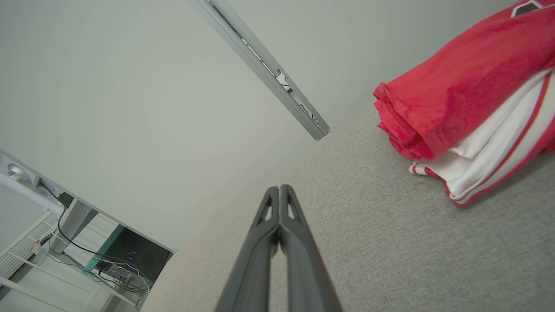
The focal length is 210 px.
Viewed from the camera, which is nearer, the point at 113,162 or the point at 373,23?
the point at 373,23

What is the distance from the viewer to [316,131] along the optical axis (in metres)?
0.759

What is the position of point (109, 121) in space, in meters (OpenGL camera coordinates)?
(-0.609, 0.187, -0.767)

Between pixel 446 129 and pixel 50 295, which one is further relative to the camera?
pixel 50 295

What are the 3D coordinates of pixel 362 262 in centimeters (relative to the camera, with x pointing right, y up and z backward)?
(8.1, -8.5, -20.0)

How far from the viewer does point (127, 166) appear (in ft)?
2.863

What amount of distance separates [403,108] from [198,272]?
1.479 ft

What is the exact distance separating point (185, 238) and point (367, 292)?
109.0cm

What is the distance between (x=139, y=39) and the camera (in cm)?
61.7

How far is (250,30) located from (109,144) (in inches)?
26.77

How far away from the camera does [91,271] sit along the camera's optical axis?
1.543m

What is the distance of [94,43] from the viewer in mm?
621

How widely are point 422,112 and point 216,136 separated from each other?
0.702 metres

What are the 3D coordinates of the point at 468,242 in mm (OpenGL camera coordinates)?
(143, -52, -153)

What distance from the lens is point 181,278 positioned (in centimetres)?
48.3

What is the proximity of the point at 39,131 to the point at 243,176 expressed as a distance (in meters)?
0.811

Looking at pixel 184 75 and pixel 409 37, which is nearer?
pixel 409 37

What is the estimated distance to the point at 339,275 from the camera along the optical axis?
0.209 metres

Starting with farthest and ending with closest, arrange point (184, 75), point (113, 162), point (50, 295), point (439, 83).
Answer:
point (50, 295) > point (113, 162) > point (184, 75) > point (439, 83)

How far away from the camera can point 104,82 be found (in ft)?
2.257

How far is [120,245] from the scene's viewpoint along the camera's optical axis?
1619 mm

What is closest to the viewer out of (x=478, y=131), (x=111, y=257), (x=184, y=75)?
(x=478, y=131)

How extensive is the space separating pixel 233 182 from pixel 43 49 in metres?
0.741
